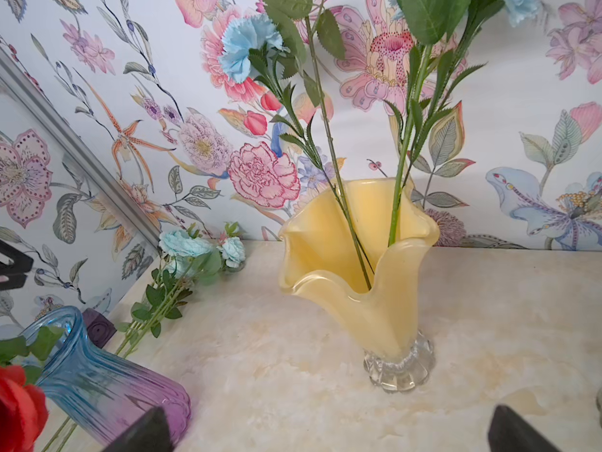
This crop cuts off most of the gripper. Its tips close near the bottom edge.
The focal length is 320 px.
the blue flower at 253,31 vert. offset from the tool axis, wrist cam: up 11.8 cm
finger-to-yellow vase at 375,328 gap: 21.3 cm
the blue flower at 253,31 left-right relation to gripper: left
